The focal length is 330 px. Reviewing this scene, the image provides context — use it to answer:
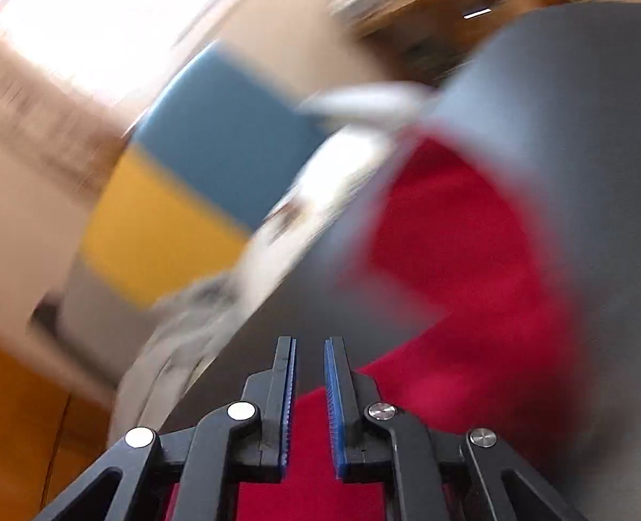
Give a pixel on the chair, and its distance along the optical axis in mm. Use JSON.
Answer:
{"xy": [200, 173], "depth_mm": 839}

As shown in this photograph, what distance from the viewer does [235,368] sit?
429 millimetres

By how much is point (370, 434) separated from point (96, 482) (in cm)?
6.5

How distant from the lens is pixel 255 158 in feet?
2.78

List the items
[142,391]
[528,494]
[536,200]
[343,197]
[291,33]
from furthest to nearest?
[291,33] > [142,391] > [343,197] > [536,200] > [528,494]

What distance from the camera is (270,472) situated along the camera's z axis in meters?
0.06

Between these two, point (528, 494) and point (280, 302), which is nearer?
point (528, 494)

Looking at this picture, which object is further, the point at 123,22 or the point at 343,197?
the point at 123,22

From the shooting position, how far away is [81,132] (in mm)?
772

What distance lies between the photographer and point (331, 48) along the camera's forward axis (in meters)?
1.03

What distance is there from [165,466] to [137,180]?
3.107 feet

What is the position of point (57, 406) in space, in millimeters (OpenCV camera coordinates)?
(-1272, 722, 1106)

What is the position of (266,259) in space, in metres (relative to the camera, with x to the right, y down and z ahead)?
(-0.115, -0.001, 0.703)

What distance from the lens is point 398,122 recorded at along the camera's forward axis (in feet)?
1.57

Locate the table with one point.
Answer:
[630,204]

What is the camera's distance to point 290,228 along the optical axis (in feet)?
2.24

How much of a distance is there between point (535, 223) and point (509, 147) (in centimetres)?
9.2

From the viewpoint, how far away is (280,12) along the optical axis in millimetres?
928

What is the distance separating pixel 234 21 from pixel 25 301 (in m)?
1.46
